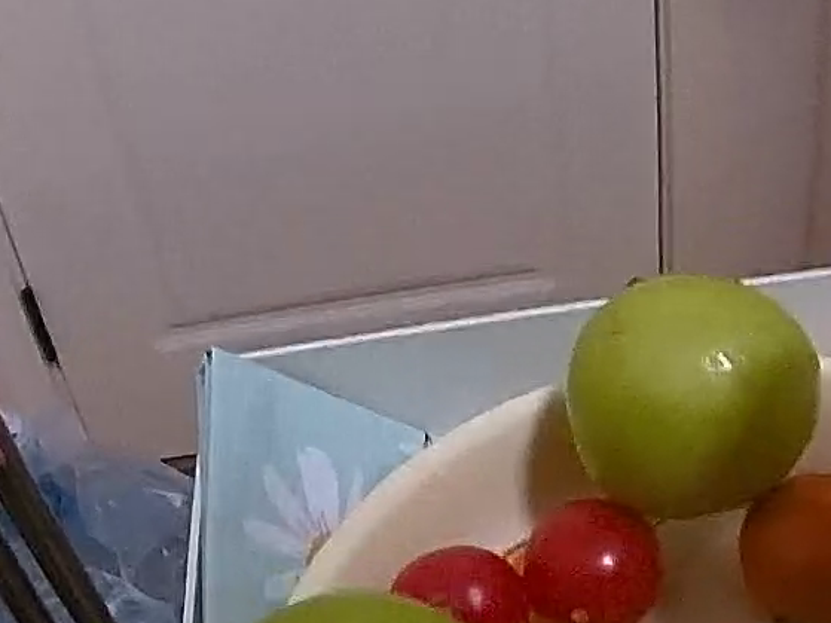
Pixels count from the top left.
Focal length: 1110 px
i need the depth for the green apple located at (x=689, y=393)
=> 219 mm
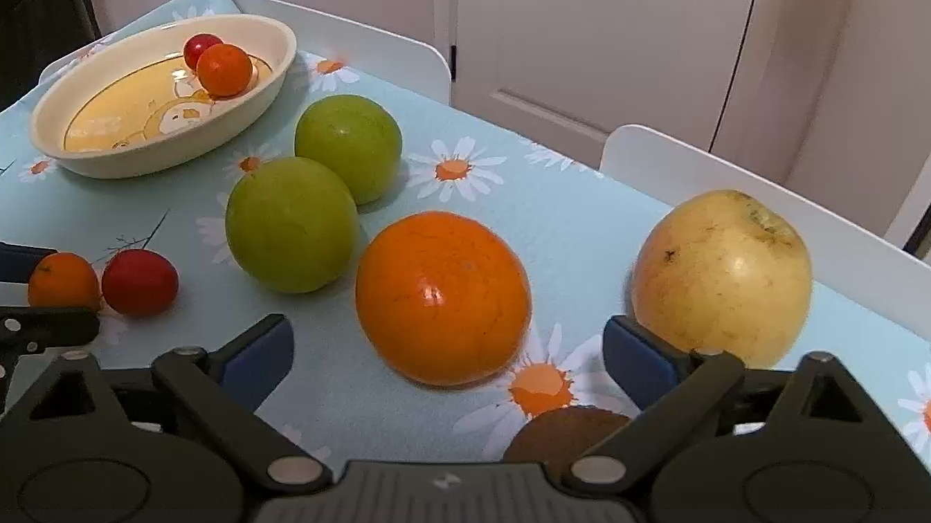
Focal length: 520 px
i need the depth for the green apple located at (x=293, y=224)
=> 185 mm
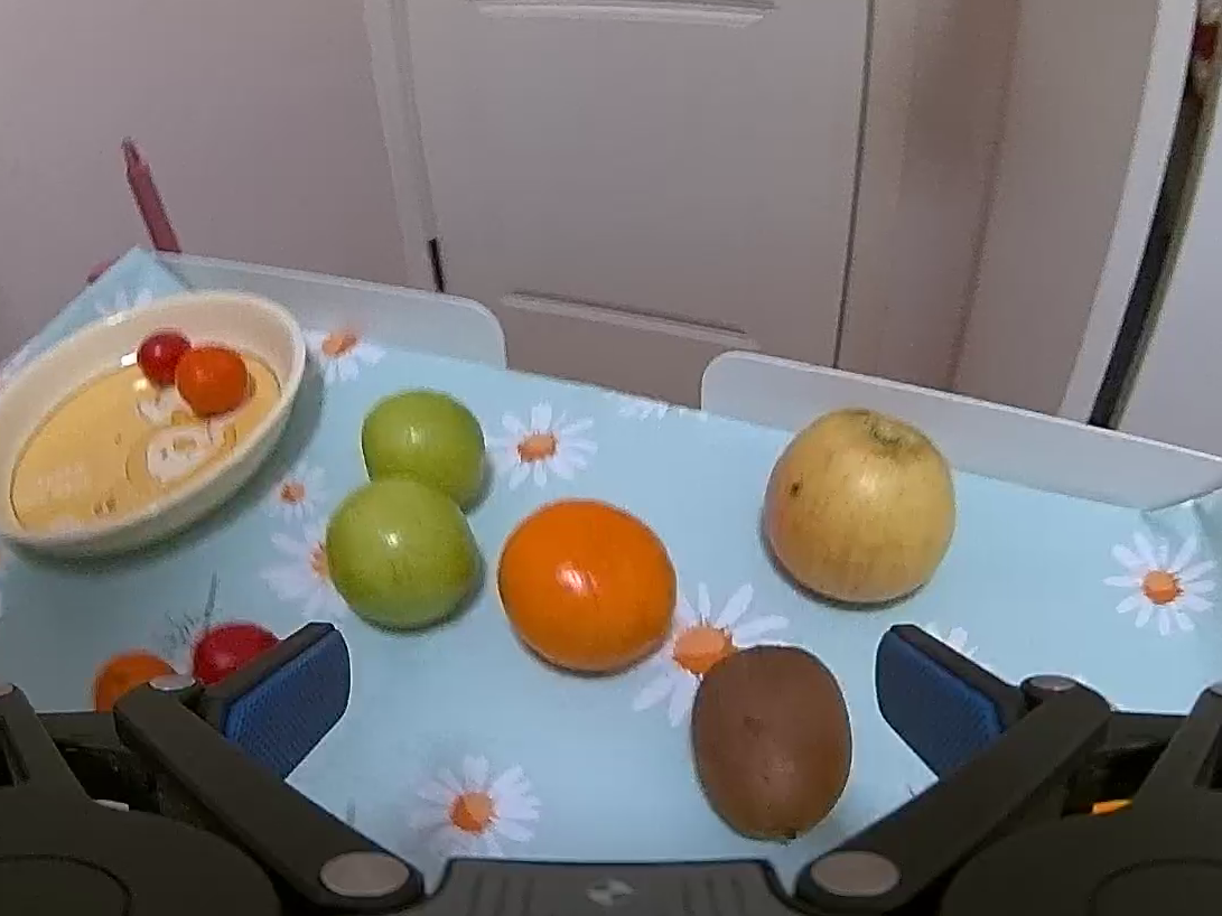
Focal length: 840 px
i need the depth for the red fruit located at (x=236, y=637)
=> 278 mm
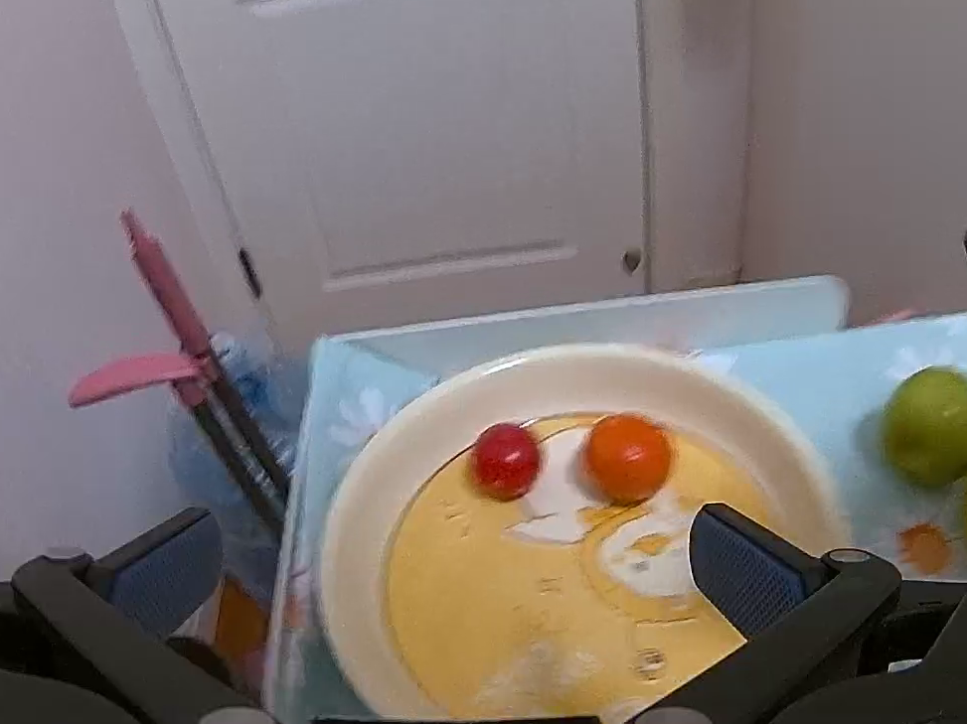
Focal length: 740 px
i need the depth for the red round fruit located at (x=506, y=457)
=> 306 mm
